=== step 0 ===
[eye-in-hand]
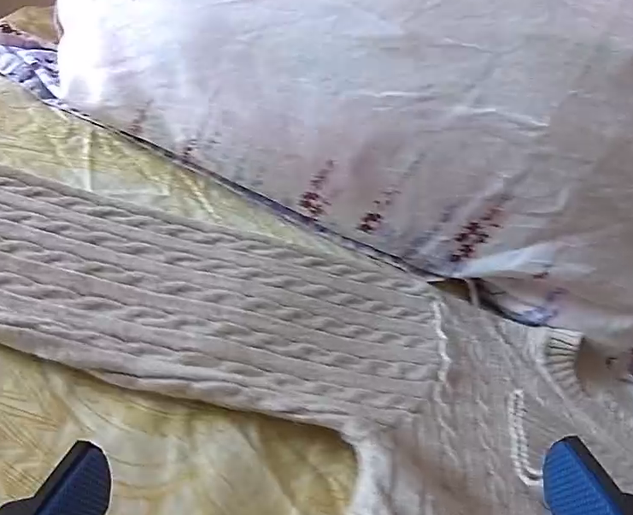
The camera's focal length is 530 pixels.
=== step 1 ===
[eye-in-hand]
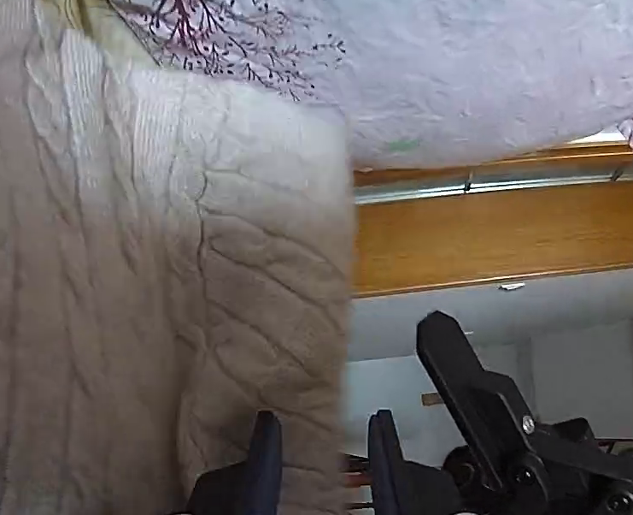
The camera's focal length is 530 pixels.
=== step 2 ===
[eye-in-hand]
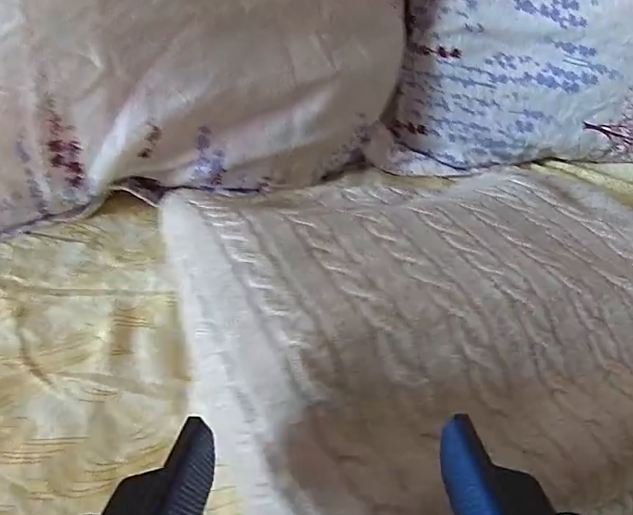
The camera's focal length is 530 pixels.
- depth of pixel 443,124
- 398 millimeters
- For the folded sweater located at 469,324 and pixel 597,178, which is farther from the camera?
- pixel 597,178
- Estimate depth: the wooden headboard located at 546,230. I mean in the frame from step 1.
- 1510 millimeters
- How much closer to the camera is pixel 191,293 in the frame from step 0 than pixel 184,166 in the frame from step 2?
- 90 millimeters
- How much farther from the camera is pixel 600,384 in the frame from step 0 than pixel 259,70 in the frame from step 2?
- 81 millimeters
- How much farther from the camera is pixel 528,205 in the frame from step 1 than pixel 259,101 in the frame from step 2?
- 1225 millimeters
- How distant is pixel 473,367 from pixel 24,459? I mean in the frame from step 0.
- 252 millimeters
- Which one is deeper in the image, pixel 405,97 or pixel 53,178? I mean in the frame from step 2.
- pixel 405,97
